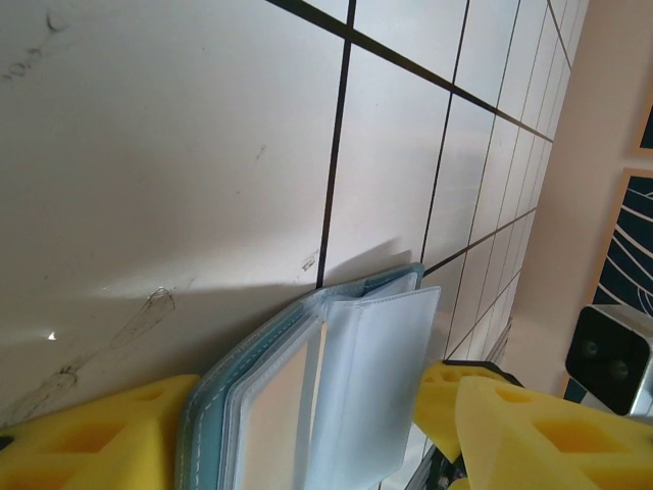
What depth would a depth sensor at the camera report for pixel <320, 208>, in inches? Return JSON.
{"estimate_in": 5.1}

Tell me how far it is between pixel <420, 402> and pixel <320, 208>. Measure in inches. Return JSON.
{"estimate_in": 5.5}

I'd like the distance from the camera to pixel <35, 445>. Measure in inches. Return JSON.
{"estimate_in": 2.5}

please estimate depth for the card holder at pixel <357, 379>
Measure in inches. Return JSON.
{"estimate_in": 5.9}

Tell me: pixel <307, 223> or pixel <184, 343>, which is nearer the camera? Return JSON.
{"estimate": "pixel <184, 343>"}

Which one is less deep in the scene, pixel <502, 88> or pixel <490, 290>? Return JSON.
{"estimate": "pixel <502, 88>"}

